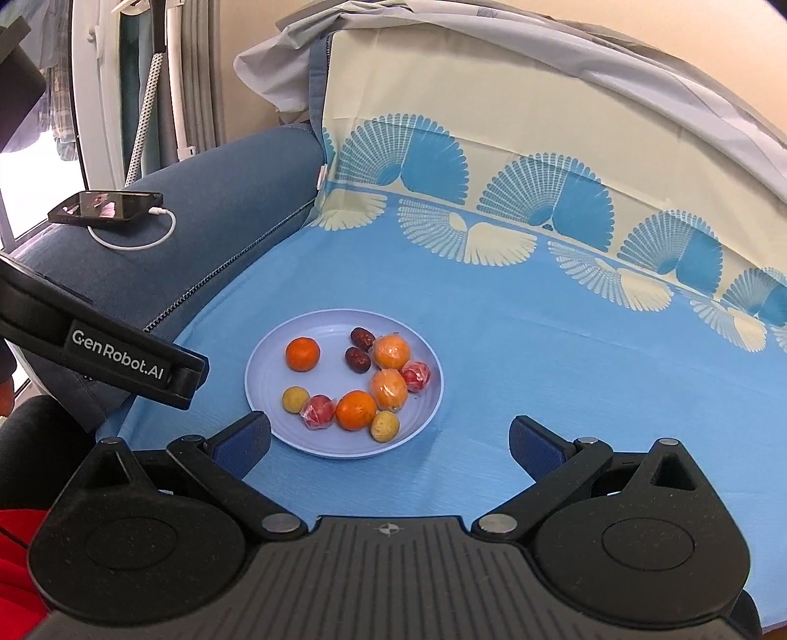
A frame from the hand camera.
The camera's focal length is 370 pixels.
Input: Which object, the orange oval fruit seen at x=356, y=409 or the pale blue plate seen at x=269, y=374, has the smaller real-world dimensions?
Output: the orange oval fruit
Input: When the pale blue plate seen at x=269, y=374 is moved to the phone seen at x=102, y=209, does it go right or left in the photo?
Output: left
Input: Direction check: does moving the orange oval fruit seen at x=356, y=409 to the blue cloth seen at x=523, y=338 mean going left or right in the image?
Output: right
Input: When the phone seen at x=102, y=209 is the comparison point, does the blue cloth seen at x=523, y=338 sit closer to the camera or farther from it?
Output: farther
